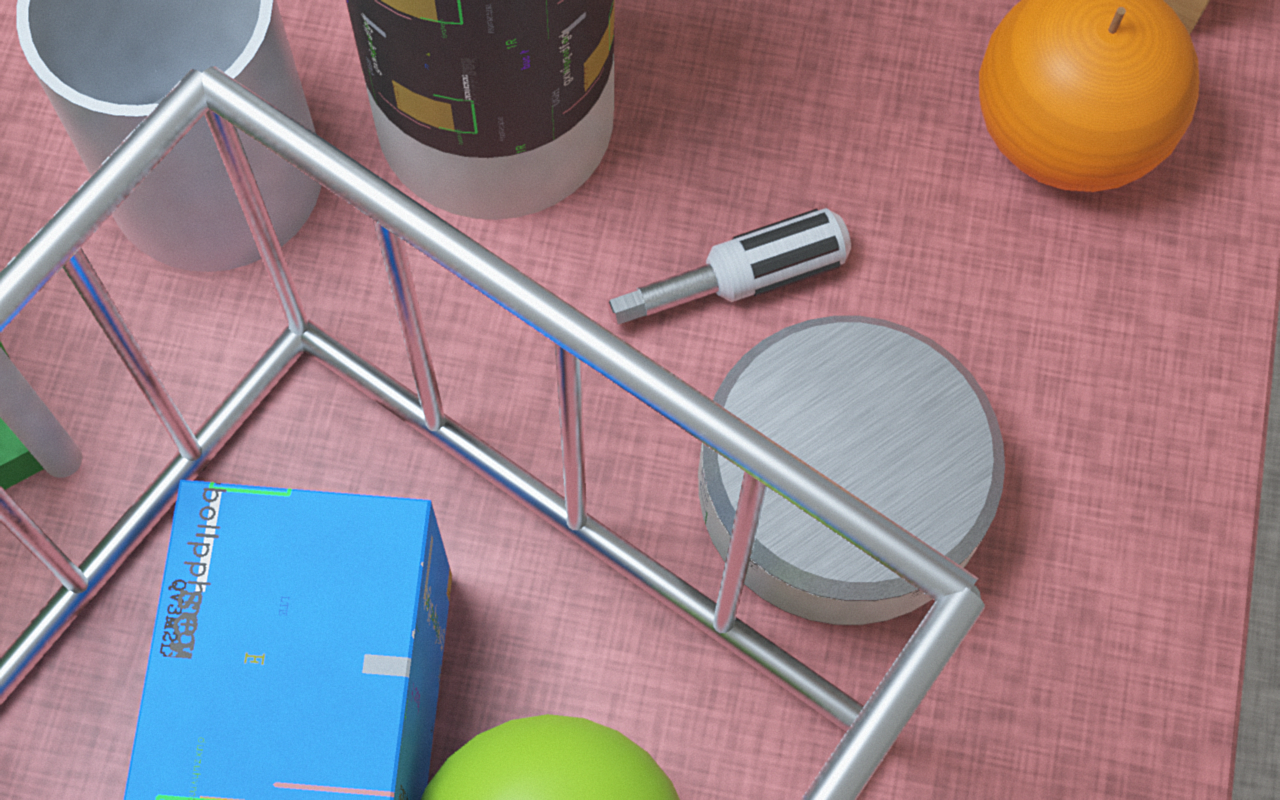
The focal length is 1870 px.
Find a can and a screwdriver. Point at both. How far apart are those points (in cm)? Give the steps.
Can: at (868, 441), depth ≈ 52.1 cm
Screwdriver: at (747, 265), depth ≈ 55.9 cm
Difference in the image plane ≈ 6.1 cm
Depth difference = 55.9 - 52.1 = 3.8 cm
Total distance = √(difference in the image plane² + depth difference²) = √(6.1² + 3.8²) = 7.2 cm
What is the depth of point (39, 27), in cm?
50.7
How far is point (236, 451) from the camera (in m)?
0.55
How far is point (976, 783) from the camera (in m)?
0.52
